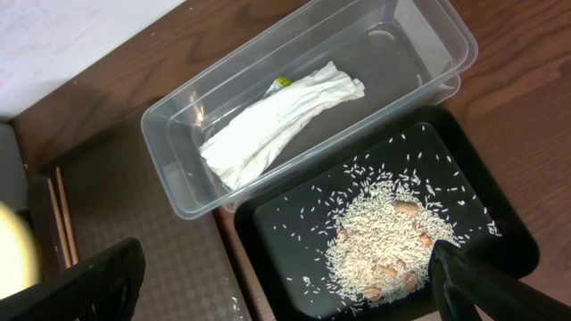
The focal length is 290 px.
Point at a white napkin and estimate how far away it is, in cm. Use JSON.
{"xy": [241, 151], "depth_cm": 35.0}
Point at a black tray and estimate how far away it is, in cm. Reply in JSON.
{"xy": [282, 255], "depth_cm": 36.5}
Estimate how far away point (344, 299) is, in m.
0.34
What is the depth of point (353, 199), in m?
0.35
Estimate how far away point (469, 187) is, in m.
0.32
